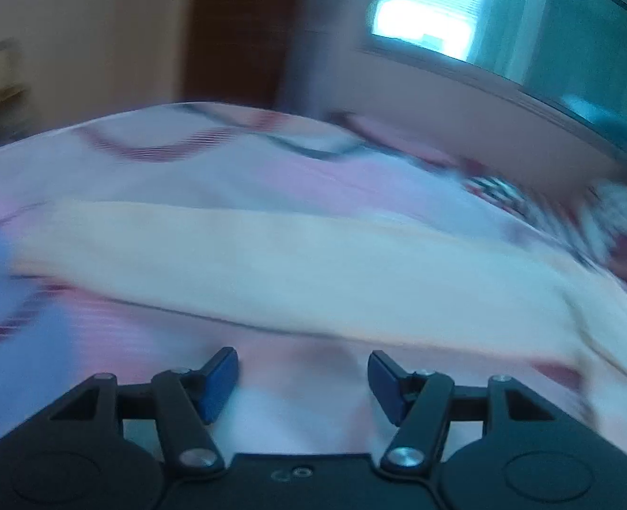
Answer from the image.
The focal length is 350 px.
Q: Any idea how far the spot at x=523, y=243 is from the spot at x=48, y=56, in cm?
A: Roughly 211.6 cm.
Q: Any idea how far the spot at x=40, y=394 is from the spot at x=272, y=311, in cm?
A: Roughly 12.3 cm.
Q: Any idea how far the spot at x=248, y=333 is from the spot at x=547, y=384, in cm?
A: Roughly 19.3 cm.
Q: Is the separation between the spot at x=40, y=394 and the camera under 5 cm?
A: No.
